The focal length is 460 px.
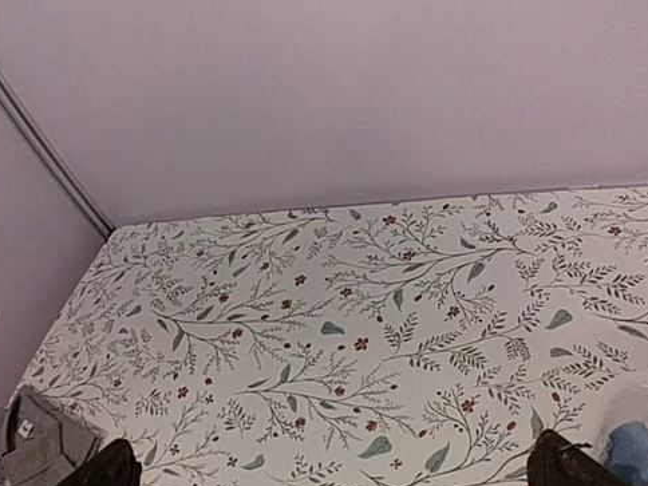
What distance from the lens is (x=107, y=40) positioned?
1.894ft

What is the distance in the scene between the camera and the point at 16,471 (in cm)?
48.1

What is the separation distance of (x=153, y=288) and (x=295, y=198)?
0.899 ft

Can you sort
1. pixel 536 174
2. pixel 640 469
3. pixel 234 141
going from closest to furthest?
1. pixel 640 469
2. pixel 536 174
3. pixel 234 141

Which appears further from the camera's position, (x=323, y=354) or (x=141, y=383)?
(x=141, y=383)

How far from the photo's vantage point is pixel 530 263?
1.595ft

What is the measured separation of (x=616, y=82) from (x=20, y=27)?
2.878ft

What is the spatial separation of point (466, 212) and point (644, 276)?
24.6cm

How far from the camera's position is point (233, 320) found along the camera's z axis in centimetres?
59.4

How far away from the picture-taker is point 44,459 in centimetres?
49.5

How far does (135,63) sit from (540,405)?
67.0cm

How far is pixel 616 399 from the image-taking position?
0.258 metres

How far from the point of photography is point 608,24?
38.5 cm

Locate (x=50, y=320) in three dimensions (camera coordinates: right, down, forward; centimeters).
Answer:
(-55.1, 15.9, 79.8)

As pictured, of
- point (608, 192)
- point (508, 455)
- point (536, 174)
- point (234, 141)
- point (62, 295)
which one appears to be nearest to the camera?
point (508, 455)

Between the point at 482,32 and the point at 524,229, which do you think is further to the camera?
the point at 524,229

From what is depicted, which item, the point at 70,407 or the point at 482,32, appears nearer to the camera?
the point at 482,32

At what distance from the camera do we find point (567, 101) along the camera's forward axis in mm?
468

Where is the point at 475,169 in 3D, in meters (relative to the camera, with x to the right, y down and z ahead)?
(0.203, -0.098, 0.581)

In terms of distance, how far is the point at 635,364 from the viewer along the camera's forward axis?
356 mm

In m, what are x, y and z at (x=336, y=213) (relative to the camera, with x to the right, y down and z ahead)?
(0.019, -0.043, 0.671)

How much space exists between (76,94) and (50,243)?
0.320m

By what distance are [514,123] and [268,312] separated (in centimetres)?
39.2
